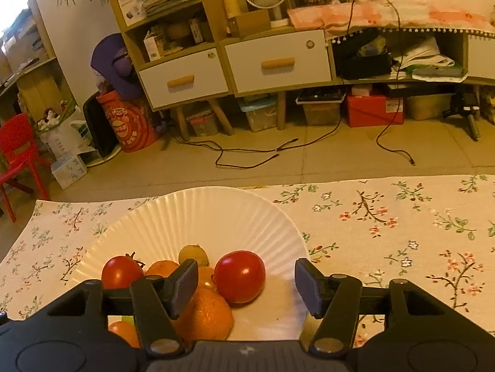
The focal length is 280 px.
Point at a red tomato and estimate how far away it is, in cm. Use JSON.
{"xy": [239, 277], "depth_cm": 17.5}
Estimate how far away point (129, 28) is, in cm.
89.9
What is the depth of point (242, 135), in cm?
115.7
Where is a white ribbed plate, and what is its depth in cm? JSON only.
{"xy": [224, 219], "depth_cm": 24.7}
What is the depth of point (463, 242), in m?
0.18
